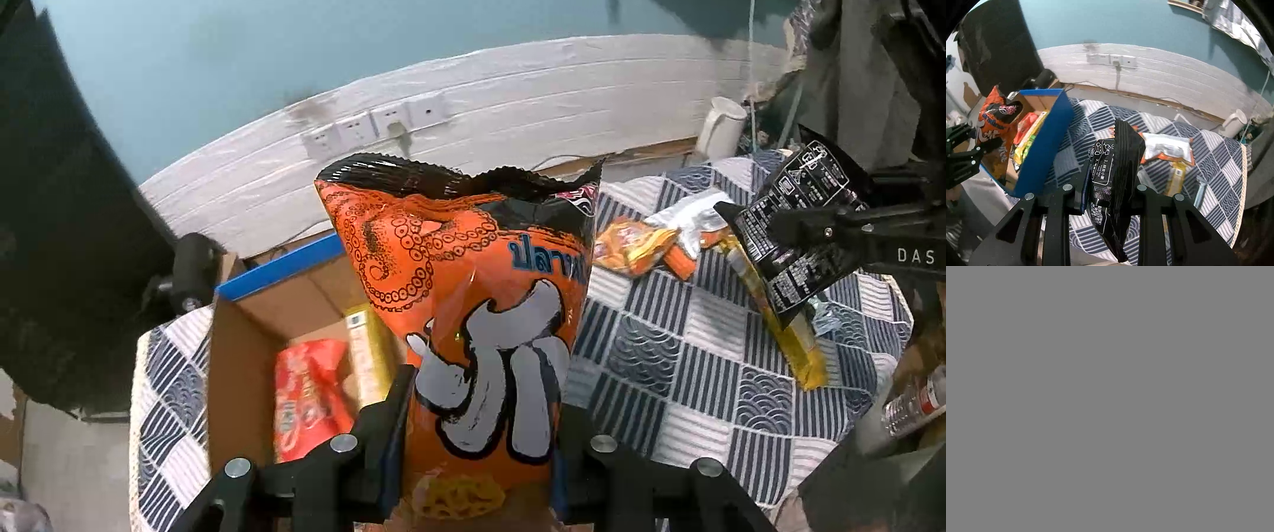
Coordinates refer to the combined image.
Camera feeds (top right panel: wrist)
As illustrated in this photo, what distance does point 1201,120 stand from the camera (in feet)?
2.455

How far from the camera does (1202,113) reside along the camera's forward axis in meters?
0.751

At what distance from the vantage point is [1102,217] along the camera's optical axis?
0.248ft

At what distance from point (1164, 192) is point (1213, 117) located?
86.9cm

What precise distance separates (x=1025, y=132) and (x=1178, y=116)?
0.910 metres

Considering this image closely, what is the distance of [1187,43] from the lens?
16.93 inches

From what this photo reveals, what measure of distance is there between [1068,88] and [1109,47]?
1.888 ft

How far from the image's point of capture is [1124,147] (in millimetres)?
82

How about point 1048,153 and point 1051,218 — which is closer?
point 1051,218

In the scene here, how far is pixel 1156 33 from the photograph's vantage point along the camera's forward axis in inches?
18.69

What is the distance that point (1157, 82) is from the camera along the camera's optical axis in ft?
2.439

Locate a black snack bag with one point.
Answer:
(1114,174)

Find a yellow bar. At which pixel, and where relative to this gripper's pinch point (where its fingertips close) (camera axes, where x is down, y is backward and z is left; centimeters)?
(1177, 178), offset (7.2, -12.2, -17.0)

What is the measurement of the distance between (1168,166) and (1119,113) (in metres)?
0.207

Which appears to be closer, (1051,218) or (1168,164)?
(1051,218)

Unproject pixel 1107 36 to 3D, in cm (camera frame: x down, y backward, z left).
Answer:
(-57.2, -59.5, -1.8)

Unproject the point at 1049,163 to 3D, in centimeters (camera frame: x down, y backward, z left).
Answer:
(8.4, -31.4, 15.0)

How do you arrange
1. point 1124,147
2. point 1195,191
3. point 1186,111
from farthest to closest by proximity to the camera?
1. point 1186,111
2. point 1195,191
3. point 1124,147

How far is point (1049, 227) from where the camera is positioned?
0.043 metres
